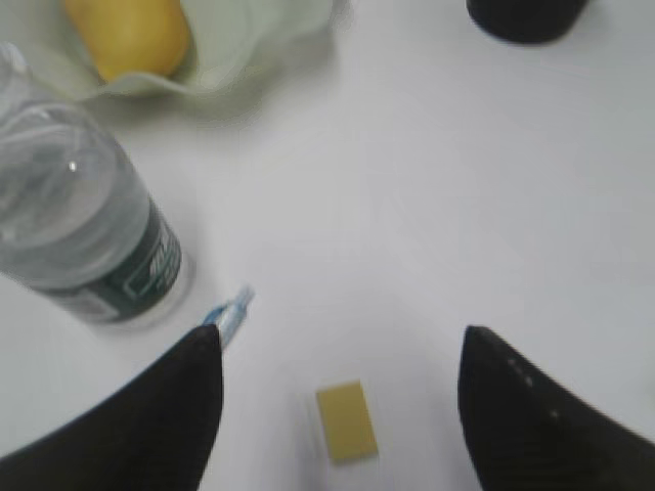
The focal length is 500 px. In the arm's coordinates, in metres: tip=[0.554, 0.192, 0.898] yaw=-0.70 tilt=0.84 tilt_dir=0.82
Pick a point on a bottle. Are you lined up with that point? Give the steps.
Bottle: pixel (87, 240)
Going straight down, the gripper lands at: (318, 417)
Gap right in the picture: about -0.080 m
Gap up in the picture: about 0.045 m
Picture right, in the arm's axes = (cos(yaw), sin(yaw)) = (cos(-0.70), sin(-0.70)) = (0.765, -0.644)
Picture up, in the arm's axes = (-sin(yaw), cos(yaw)) = (0.644, 0.765)
Move = gap right * picture right + gap up * picture up = -0.080 * (0.765, -0.644) + 0.045 * (0.644, 0.765) = (-0.032, 0.086) m
Goal = tip + move = (0.554, 0.192) + (-0.032, 0.086) = (0.522, 0.278) m
Length of the move = sqrt((-0.032)^2 + 0.086^2) = 0.092 m
Lined up (within 0.02 m)? 0.092 >= 0.02, so no
